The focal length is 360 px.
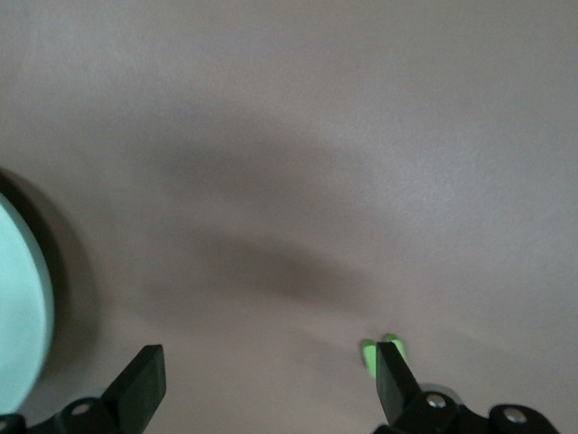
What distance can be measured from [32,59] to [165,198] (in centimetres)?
11.8

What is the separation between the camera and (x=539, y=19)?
189 mm

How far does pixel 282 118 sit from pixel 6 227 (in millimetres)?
188

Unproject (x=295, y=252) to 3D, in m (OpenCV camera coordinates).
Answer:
(0.004, 0.022, 0.221)

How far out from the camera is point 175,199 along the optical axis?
22.5cm

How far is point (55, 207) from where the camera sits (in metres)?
0.234

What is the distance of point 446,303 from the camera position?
0.216m

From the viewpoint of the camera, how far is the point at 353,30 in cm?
20.0

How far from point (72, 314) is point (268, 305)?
0.135 m

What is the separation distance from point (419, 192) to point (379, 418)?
148 millimetres

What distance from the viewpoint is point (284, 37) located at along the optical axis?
0.205 metres

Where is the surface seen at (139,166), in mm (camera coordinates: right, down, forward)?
(-93, -31, 224)

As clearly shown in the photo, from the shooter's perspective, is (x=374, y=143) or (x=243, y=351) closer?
(x=374, y=143)

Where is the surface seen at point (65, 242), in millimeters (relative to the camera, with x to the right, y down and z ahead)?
(-147, 16, 236)

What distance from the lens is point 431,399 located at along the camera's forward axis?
0.104 meters

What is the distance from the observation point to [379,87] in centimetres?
20.3

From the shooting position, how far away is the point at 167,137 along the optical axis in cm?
22.0

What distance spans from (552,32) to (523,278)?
137 millimetres

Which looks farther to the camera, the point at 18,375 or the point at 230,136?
the point at 18,375

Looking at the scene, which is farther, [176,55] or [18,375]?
[18,375]

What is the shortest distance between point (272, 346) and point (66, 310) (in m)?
0.142
